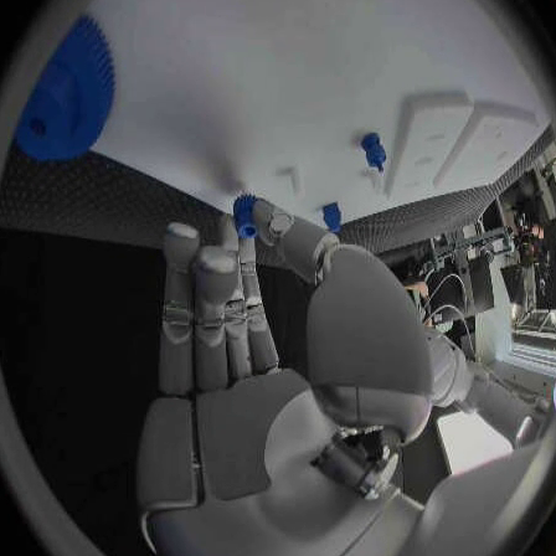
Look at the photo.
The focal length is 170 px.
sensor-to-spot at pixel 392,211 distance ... 0.225 meters.
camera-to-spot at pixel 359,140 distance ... 0.094 meters.
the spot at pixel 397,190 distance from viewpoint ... 0.153 meters.
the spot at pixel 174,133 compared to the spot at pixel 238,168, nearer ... The spot at pixel 174,133.
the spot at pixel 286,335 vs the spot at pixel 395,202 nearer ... The spot at pixel 395,202.
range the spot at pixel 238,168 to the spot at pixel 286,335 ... 1.162 meters.
